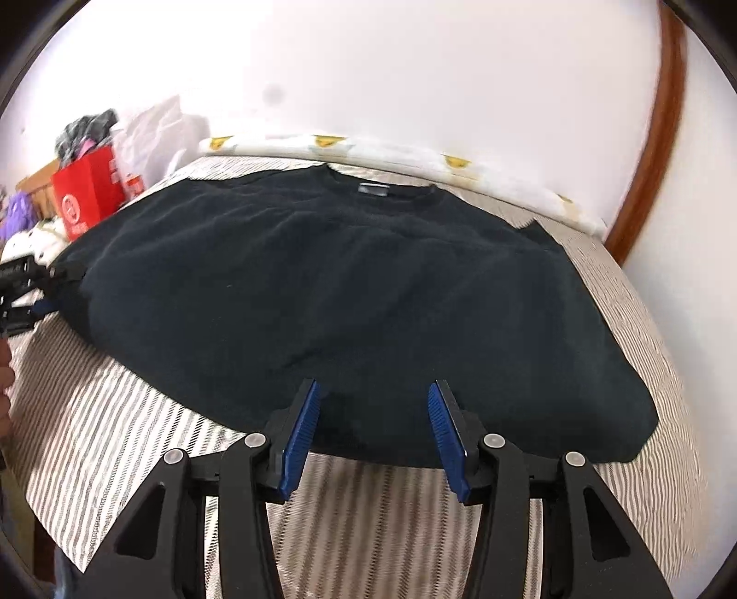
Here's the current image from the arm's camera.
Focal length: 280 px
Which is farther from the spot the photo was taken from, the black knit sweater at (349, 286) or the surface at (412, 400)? The black knit sweater at (349, 286).
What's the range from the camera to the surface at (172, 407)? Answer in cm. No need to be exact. Approx. 14 cm.
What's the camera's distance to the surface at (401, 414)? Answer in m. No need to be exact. Approx. 0.14 m.
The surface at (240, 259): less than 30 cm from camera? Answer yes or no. Yes.
